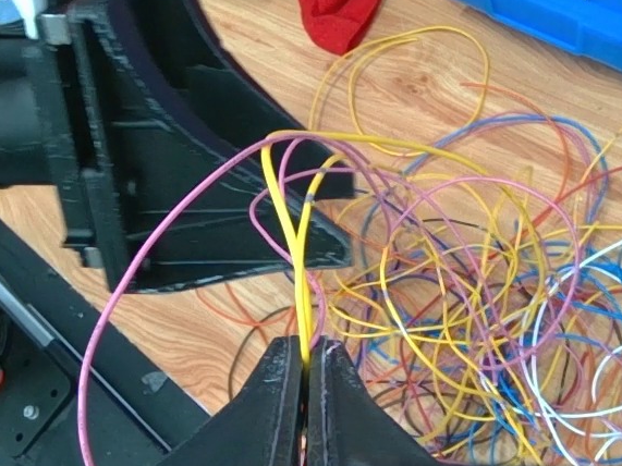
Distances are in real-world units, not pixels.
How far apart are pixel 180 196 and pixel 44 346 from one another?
0.35 meters

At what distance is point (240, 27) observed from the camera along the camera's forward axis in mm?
604

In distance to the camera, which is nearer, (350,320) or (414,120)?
(350,320)

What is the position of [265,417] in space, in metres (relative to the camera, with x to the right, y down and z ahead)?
(-0.006, 0.026, 0.096)

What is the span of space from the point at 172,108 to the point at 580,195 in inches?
11.85

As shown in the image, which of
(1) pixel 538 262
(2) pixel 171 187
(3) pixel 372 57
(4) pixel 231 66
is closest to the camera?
(2) pixel 171 187

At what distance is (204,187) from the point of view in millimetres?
235

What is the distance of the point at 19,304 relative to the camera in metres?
0.57

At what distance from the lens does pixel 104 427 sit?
488 mm

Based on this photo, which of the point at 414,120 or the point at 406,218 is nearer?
the point at 406,218

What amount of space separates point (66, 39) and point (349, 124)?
0.32 m

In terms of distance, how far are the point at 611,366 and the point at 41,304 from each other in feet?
1.40

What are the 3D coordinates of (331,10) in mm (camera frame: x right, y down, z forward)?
(16, -174, 562)

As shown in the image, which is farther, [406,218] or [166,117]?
[406,218]

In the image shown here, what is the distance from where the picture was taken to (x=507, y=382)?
1.312ft

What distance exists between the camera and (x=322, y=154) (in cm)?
29.6

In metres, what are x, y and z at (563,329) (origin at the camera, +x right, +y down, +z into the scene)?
(0.146, 0.056, 0.404)

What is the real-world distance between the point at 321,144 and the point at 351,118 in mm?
230

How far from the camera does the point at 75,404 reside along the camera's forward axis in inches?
19.81

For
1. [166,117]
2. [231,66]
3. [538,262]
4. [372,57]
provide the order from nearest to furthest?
[166,117]
[231,66]
[538,262]
[372,57]

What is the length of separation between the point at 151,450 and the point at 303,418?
0.40m

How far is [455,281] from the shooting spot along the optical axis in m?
0.44

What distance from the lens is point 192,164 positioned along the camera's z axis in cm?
23.4
